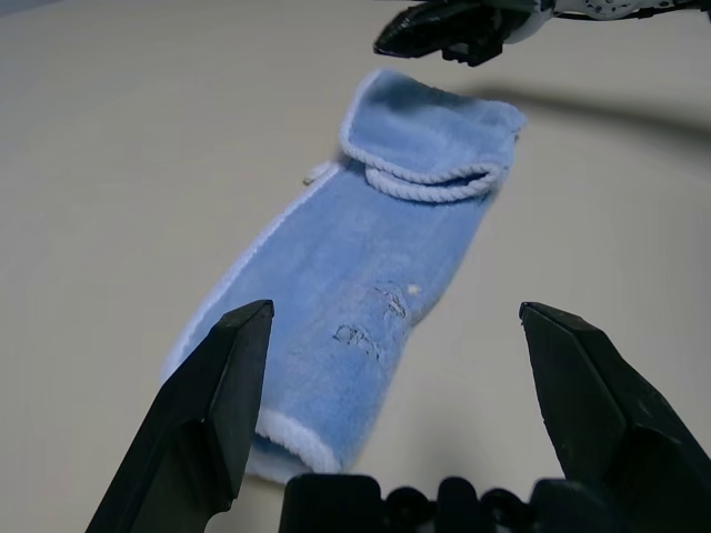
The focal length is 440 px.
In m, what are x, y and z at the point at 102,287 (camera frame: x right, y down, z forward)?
(-0.133, 0.010, 0.229)

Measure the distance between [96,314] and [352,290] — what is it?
129 millimetres

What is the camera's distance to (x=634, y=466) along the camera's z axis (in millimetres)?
71

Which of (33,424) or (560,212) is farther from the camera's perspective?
(560,212)

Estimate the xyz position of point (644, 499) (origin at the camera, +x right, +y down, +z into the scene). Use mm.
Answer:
(47, 37, 70)

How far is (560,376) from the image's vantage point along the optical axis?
94 mm

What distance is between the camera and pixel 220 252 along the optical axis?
0.243m

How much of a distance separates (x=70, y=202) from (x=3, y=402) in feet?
0.494

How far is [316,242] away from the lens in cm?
22.8

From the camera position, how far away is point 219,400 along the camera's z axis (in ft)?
0.255

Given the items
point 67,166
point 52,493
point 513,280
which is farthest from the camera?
point 67,166

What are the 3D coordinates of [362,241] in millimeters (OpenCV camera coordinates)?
(4, -14, 227)

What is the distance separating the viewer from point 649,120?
0.334 metres

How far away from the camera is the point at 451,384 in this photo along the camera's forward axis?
180 mm

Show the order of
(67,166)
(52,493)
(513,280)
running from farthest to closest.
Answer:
(67,166)
(513,280)
(52,493)

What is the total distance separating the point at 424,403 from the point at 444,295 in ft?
0.194

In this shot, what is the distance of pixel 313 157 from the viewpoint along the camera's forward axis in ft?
1.021

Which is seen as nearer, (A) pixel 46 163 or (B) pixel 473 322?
(B) pixel 473 322

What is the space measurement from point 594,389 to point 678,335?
150mm

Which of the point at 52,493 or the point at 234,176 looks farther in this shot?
the point at 234,176

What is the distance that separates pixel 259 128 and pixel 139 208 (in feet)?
0.390

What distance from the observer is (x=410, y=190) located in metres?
0.252
